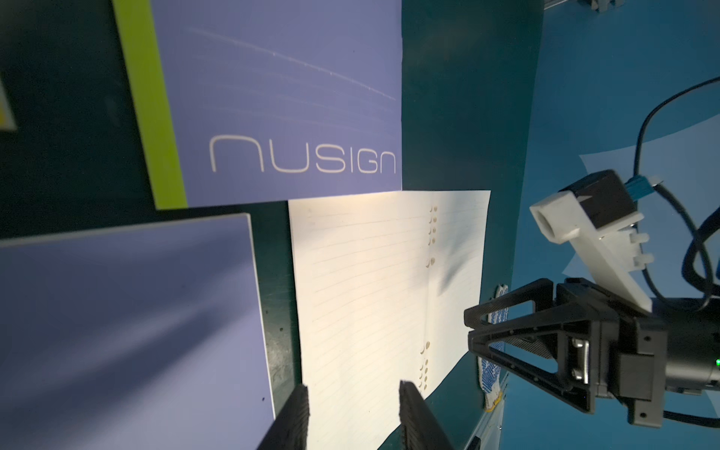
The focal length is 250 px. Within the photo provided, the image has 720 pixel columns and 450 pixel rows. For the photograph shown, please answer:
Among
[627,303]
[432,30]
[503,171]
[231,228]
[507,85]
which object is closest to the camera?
[231,228]

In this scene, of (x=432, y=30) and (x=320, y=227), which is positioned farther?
(x=432, y=30)

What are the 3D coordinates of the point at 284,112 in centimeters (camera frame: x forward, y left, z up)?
(11.5, 3.3, 5.4)

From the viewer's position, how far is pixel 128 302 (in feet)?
0.293

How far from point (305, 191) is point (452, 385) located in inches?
13.21

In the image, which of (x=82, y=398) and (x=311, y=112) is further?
(x=311, y=112)

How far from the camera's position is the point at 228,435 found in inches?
4.74

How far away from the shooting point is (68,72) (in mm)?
73

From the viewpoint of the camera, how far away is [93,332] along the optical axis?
0.274 feet

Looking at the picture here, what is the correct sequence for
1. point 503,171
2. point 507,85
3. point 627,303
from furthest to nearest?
point 503,171, point 507,85, point 627,303

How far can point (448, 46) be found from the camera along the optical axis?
213 millimetres

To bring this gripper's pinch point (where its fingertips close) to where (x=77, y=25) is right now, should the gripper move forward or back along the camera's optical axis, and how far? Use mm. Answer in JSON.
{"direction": "back", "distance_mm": 22}

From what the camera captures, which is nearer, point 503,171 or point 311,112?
point 311,112

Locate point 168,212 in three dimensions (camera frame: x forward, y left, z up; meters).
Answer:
(0.095, 0.070, 0.010)

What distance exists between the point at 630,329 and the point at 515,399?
0.596 meters

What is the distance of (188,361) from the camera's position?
4.08 inches

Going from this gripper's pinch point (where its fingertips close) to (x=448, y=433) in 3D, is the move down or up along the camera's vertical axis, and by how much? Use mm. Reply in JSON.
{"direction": "down", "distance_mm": 207}

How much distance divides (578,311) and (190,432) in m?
0.228

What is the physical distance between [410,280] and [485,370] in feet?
1.066

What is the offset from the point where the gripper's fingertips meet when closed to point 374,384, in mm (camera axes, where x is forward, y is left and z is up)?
(110, -15, -60)

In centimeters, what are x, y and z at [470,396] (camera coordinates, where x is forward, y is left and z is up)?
(40.5, -18.4, -23.7)

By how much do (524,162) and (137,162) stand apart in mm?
544

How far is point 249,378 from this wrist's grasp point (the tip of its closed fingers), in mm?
62

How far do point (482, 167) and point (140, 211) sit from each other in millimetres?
322

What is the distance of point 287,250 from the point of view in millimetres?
133

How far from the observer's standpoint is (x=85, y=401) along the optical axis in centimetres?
8.4

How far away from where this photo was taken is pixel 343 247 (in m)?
0.159
